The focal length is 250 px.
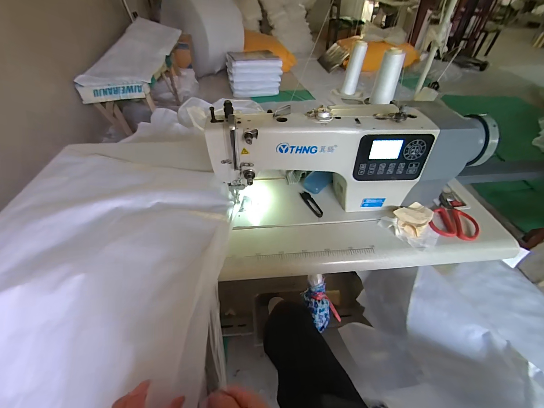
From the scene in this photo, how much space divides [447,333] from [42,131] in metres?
2.443

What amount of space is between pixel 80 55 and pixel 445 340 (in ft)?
8.567

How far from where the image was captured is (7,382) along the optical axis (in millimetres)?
451

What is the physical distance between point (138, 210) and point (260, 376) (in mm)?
853

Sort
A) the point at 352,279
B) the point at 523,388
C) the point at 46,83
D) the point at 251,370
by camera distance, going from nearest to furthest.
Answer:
the point at 523,388 < the point at 251,370 < the point at 352,279 < the point at 46,83

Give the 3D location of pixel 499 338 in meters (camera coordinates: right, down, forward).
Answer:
(0.516, 0.305, 0.557)

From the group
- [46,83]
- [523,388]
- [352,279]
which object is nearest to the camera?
[523,388]

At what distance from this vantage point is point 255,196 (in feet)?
2.180

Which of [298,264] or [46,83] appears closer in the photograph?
[298,264]

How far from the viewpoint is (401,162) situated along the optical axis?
0.518m

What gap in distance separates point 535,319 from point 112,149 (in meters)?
1.276

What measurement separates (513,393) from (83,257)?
35.65 inches

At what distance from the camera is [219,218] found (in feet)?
1.925

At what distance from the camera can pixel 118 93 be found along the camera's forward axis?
6.142 feet

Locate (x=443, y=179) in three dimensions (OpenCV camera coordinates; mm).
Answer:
(417, -60, 595)

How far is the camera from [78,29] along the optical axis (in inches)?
67.84

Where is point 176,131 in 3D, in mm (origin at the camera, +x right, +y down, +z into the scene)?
(-550, -418, 1405)

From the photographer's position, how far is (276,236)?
0.559m

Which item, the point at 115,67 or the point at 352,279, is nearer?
the point at 352,279

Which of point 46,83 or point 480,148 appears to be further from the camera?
point 46,83

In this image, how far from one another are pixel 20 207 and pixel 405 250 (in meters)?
0.892

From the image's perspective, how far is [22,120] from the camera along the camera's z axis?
159.8cm

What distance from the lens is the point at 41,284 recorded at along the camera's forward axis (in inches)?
18.61
